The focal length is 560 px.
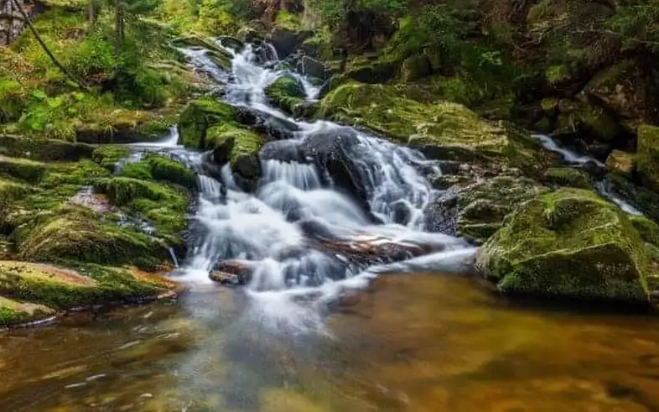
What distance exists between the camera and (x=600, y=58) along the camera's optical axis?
13275 mm

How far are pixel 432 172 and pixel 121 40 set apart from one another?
10.5 m

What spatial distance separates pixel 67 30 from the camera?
18.1 meters

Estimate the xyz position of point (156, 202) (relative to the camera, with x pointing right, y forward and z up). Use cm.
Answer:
(-288, 935, 6)

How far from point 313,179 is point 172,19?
27.2 m

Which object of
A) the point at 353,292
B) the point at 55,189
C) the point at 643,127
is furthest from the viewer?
the point at 643,127

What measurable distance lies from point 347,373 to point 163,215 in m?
5.04

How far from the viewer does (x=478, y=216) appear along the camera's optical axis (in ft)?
32.6

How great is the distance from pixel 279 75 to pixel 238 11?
51.5ft

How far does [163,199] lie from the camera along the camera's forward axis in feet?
31.3

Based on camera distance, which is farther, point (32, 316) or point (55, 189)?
point (55, 189)

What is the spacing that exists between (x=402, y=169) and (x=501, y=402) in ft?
25.6

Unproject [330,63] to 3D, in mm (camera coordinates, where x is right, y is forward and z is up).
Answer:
(53, 22130, 5633)

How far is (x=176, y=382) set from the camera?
479 centimetres

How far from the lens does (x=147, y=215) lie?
8.87m

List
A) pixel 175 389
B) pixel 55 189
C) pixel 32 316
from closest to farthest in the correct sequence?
pixel 175 389
pixel 32 316
pixel 55 189

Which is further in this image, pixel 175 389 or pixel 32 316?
pixel 32 316

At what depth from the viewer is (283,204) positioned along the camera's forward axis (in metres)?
10.5

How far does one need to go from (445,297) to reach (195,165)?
6.37 m

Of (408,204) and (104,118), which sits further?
(104,118)

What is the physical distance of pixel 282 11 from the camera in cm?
3239

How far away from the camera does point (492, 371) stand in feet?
16.4

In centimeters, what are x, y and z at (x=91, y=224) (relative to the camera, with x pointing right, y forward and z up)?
(-330, 783, -26)
